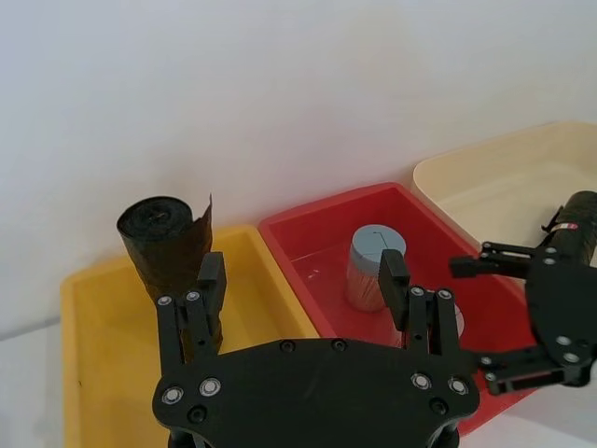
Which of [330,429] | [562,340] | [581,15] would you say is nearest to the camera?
[330,429]

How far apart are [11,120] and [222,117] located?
0.497 ft

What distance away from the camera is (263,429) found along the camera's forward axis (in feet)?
0.292

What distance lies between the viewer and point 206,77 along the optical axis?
294 millimetres

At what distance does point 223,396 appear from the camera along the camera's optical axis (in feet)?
0.318

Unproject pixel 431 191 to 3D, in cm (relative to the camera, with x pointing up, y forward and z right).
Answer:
(4.9, 49.0, 17.6)

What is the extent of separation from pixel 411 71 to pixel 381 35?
0.190 feet

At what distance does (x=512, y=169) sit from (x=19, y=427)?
0.658m

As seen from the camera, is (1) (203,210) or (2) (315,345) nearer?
(2) (315,345)

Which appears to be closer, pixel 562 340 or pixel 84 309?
pixel 562 340

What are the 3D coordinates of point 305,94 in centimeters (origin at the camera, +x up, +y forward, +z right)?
(12.4, 34.1, 0.6)

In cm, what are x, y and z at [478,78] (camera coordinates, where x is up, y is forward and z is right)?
(17.4, 42.3, 20.8)

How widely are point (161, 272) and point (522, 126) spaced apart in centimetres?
51.9

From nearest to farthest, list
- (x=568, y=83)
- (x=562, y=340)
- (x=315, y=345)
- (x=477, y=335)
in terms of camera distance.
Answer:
(x=315, y=345) → (x=562, y=340) → (x=477, y=335) → (x=568, y=83)

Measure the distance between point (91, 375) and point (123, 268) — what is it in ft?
0.307

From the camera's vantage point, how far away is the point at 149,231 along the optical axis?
0.234 metres

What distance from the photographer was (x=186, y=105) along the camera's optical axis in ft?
0.990

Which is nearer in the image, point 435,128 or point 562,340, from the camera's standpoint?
point 562,340

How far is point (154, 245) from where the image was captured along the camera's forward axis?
230 mm

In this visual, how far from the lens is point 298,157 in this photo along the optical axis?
382mm

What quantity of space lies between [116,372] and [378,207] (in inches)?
12.73

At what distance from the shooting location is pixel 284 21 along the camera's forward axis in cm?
29.3

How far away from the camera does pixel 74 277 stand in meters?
0.324
